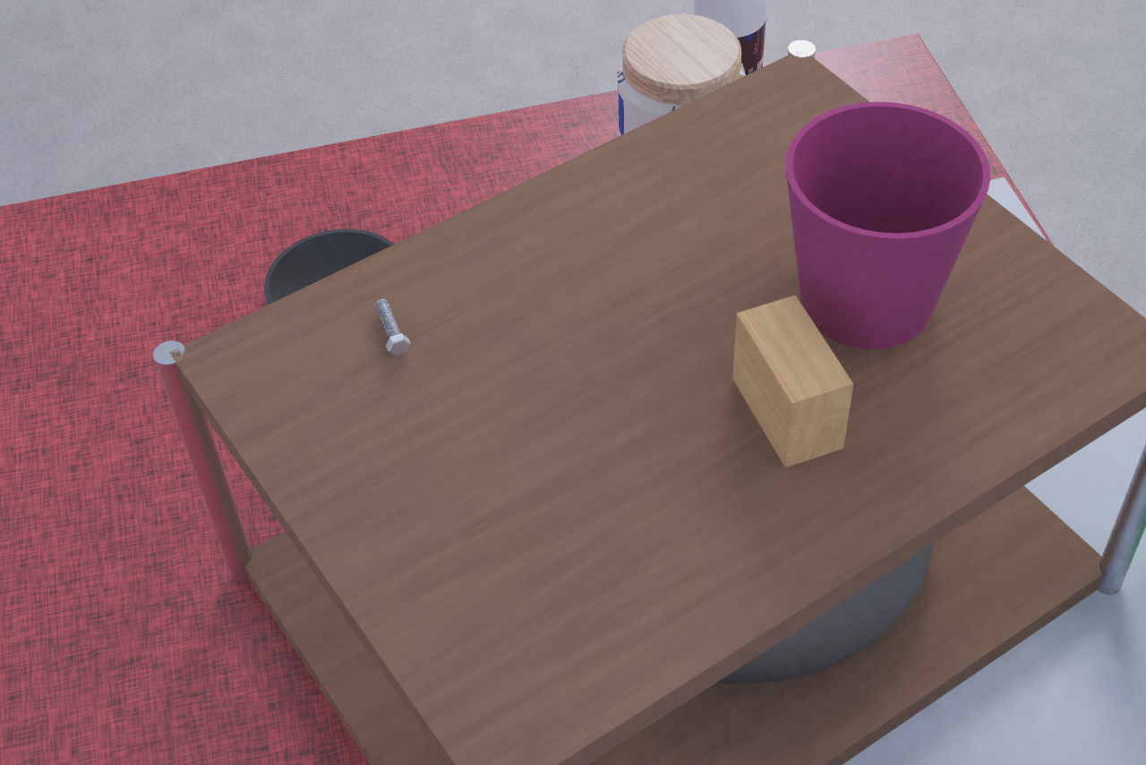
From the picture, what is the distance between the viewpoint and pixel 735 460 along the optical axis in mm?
679

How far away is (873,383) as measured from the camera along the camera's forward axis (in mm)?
704

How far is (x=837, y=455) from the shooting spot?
0.68 m

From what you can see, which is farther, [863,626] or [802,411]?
[863,626]

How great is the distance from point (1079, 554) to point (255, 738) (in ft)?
1.43

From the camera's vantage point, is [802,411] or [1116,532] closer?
[802,411]

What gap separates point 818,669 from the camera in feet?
2.57

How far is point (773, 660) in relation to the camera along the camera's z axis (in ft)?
2.59

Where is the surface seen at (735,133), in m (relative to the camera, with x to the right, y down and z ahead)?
(0.083, -0.127, 0.815)

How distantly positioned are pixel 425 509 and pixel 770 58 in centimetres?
176.0

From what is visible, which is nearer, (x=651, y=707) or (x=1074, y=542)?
(x=651, y=707)

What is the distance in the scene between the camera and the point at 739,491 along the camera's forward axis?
669 mm

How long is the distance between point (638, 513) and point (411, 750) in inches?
7.87

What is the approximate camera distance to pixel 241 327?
73.9 cm

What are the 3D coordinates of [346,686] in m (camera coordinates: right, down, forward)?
(-0.113, 0.153, 0.802)

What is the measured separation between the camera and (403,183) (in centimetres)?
106.7

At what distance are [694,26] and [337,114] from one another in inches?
54.00
